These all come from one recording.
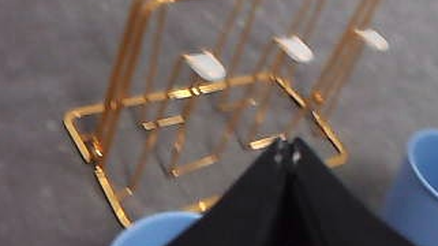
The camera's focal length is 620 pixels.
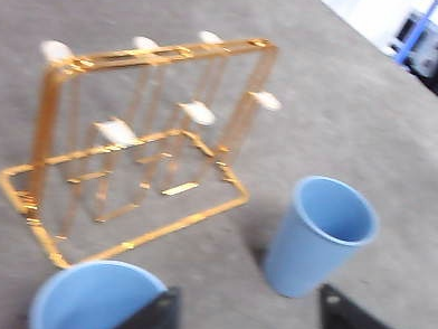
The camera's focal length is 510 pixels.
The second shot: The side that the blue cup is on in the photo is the right.
